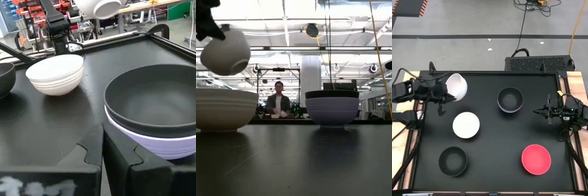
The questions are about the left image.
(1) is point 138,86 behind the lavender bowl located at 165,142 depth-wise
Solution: Yes
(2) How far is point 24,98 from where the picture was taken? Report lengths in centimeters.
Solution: 43.8
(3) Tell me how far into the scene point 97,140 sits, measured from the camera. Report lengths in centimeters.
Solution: 7.7
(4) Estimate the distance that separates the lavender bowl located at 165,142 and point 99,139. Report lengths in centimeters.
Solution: 14.1
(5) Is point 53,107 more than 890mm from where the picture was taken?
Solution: No
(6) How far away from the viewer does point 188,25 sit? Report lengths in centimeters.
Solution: 338.2
